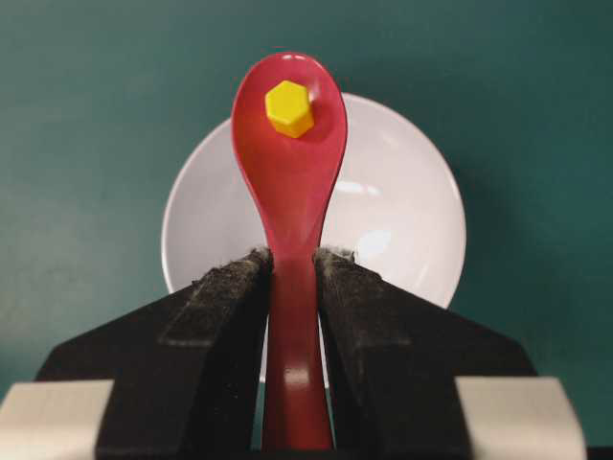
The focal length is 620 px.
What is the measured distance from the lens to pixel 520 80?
393mm

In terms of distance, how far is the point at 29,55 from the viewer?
443 millimetres

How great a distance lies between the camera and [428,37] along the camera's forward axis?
1.339ft

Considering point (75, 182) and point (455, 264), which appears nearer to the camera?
point (455, 264)

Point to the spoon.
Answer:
(289, 172)

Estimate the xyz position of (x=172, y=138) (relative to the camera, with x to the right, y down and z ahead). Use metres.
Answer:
(-0.086, -0.067, 0.413)

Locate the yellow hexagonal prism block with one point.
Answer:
[288,107]

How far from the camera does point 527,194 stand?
0.375 meters

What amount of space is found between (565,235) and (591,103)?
0.286 feet

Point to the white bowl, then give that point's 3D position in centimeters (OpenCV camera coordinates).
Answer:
(402,212), at (5.8, -1.5, 35.9)

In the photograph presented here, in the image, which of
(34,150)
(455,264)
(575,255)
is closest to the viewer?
(455,264)

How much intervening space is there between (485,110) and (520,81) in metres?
0.030

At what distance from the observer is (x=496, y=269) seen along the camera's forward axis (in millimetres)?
366

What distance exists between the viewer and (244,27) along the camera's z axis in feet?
1.399

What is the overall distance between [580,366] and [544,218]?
0.088 m

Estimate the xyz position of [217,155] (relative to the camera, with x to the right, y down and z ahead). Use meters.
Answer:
(-0.047, -0.046, 0.344)

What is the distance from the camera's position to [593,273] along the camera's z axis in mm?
359

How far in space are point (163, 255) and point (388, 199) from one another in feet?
0.441

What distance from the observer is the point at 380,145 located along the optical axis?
350 mm

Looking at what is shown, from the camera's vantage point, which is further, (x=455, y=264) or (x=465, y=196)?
(x=465, y=196)
